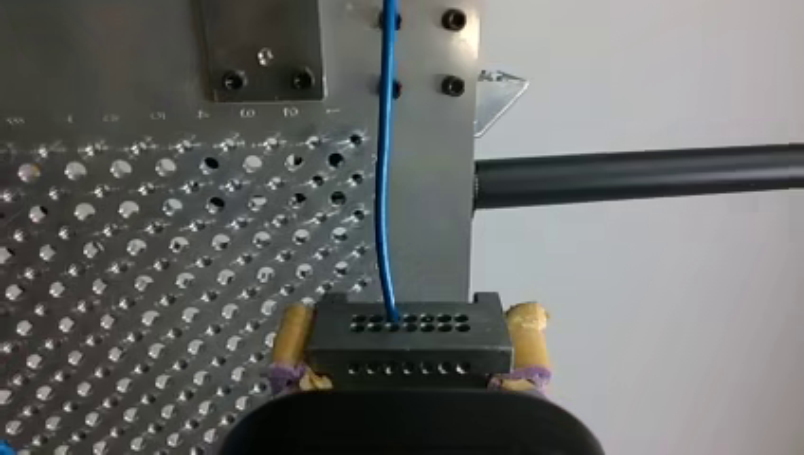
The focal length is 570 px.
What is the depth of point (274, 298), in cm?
30.7
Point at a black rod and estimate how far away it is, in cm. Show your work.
Position in the image: (573, 179)
Endpoints: (638, 152), (641, 198)
Span in pixels = sqrt((641 - 638)^2 + (198 - 152)^2) = 46 px
Real span ≈ 2.8 cm
Depth = focal length * real span / span in pixels = 570 * 2.8 / 46 = 34.7 cm
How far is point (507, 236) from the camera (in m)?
0.34
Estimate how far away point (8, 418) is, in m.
0.31
